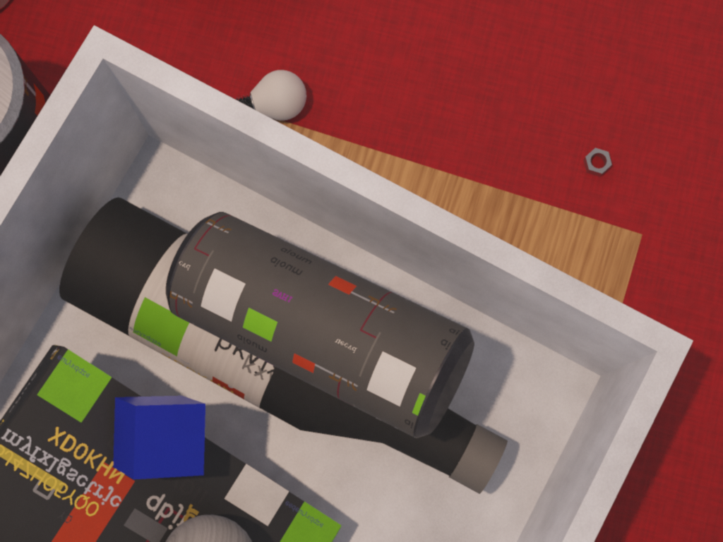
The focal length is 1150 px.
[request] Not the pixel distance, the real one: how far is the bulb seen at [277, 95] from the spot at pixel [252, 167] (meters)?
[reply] 0.059 m
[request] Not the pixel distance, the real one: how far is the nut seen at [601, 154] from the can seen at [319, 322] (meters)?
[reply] 0.221 m
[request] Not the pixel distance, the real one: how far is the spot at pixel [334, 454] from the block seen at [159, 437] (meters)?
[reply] 0.131 m
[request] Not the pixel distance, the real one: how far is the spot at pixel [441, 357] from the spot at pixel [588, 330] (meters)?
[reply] 0.084 m
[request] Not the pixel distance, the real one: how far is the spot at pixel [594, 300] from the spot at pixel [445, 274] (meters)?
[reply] 0.096 m
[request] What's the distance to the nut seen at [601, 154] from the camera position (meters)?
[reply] 0.632 m
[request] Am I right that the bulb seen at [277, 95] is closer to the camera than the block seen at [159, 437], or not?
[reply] no
